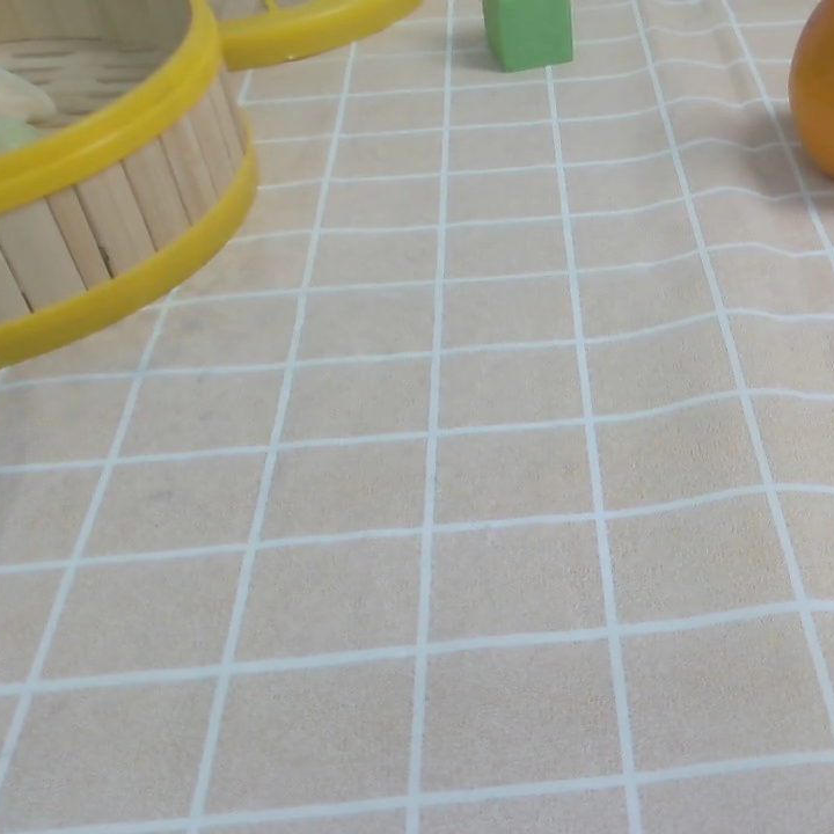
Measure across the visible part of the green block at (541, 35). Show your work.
Physical size ~ 4.1 cm
Opposite edges: (487, 35), (571, 35)
Size in the image = 571 - 487 = 84 px
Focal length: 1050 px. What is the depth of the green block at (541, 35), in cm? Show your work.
Depth = focal length * physical size / size in the image = 1050 * 4.1 / 84 = 51.2 cm
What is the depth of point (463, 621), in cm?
27.2
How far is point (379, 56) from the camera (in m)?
0.535
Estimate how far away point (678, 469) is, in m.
0.308
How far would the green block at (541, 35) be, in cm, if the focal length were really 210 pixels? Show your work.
Depth = focal length * physical size / size in the image = 210 * 4.1 / 84 = 10.2 cm
